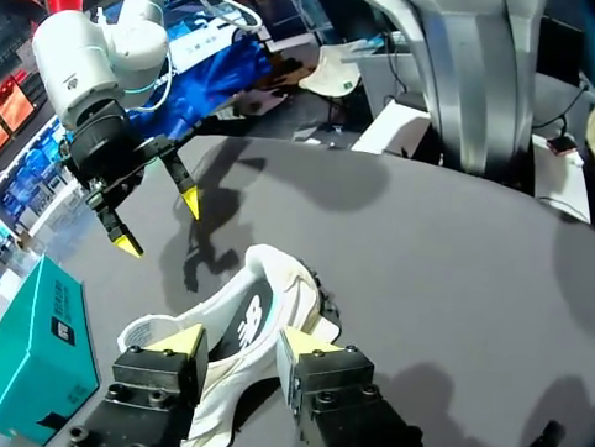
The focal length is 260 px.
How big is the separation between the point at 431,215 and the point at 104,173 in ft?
1.344

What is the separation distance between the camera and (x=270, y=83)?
3.424 meters

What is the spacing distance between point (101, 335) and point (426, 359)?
1.719ft

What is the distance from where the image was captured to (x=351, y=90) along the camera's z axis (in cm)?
176.1

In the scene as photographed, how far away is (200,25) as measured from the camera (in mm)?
1818

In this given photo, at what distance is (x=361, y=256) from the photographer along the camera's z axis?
310 millimetres

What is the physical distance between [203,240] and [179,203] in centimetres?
18.9

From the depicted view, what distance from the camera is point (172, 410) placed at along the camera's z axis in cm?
6.0

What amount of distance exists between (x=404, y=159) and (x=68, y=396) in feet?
2.266

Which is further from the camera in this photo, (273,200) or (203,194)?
(203,194)

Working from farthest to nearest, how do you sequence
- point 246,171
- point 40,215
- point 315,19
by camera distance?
point 40,215 → point 315,19 → point 246,171

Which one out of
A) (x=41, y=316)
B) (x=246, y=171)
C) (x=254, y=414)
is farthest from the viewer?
(x=246, y=171)

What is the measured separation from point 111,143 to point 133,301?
1.062 ft

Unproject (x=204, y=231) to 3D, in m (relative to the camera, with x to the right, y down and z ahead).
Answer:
(-0.171, 0.014, 0.460)

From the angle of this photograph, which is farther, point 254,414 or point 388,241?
point 388,241

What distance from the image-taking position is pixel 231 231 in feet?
1.412

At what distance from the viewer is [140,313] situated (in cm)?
37.1

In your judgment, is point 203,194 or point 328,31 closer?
point 203,194

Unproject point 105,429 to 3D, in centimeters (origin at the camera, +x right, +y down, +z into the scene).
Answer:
(-5.1, 6.0, 4.1)

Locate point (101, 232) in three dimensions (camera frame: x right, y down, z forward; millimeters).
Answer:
(-629, 27, 677)

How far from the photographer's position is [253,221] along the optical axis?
16.81 inches

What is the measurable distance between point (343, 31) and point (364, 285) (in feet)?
4.530

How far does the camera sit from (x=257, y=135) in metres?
2.529
